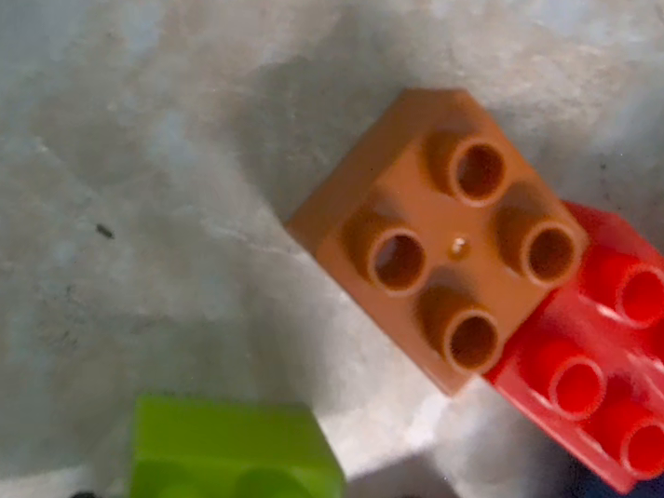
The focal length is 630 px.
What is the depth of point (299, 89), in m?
0.107
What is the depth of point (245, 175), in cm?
10.7
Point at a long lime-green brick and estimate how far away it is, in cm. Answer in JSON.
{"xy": [236, 467], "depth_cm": 9.2}
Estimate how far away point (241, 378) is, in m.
0.110
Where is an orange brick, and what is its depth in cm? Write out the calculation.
Pixel: (435, 223)
Edges: (365, 309), (521, 156)
Size in pixels = √((521 - 365)² + (309 - 156)²) = 219 px
Real size ≈ 3.0 cm
Depth = focal length × real size / size in pixels = 630 × 3.0 / 219 = 8.6 cm
